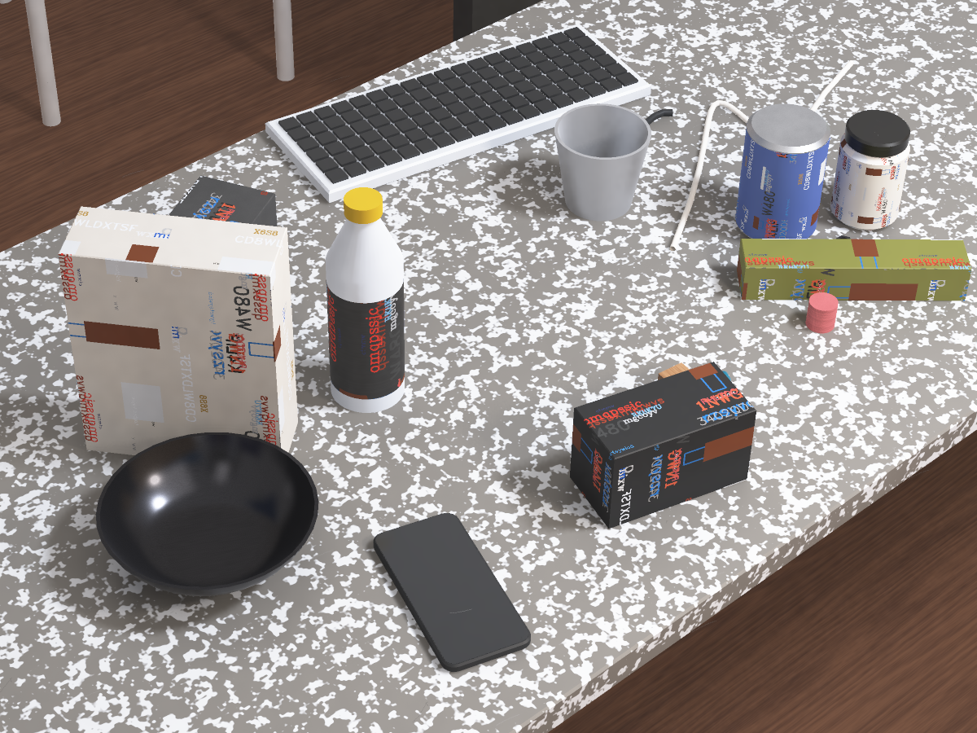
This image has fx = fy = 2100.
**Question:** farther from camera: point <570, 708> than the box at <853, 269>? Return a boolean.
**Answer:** false

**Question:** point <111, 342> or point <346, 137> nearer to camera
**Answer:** point <111, 342>

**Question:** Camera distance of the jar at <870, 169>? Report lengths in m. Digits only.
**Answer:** 1.87

